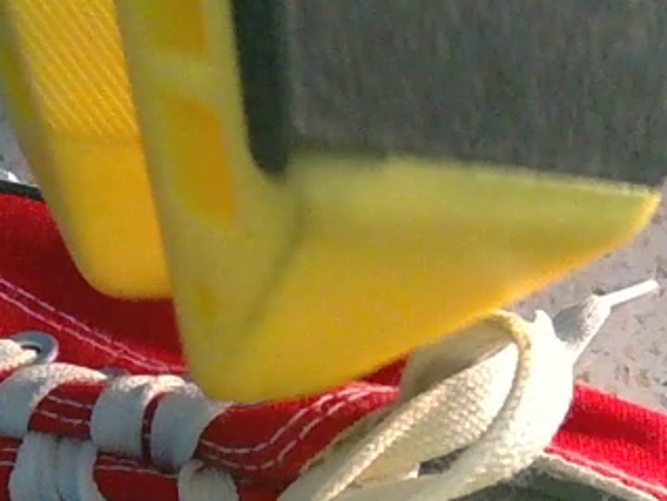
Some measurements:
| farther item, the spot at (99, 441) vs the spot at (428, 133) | the spot at (99, 441) |
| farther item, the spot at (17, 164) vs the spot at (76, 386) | the spot at (17, 164) |
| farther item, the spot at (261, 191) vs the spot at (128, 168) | the spot at (128, 168) |
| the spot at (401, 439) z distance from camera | 3.1 inches |
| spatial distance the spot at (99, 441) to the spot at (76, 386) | 0.4 inches |
